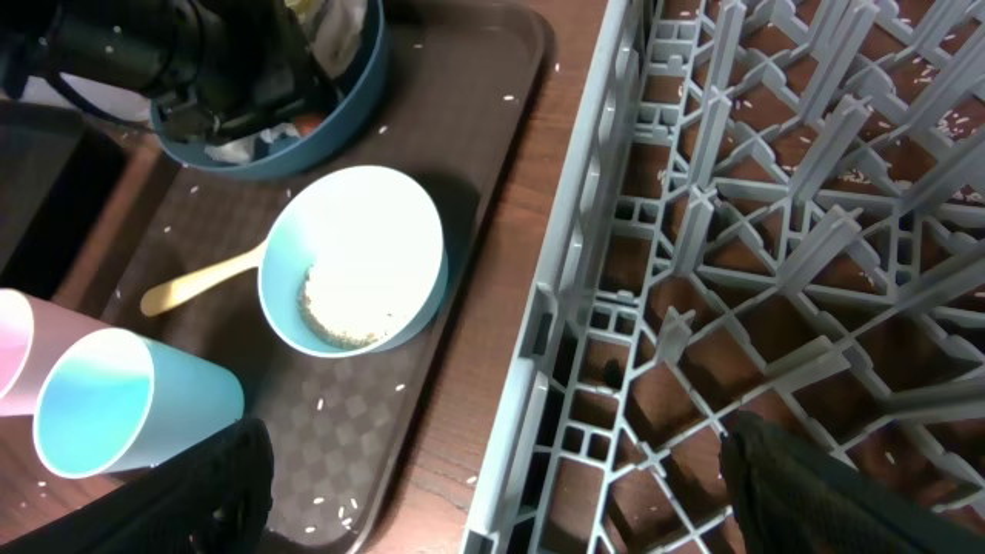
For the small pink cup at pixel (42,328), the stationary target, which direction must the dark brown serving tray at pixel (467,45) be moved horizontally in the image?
Left

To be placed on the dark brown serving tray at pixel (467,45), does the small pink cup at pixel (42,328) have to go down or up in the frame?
Up

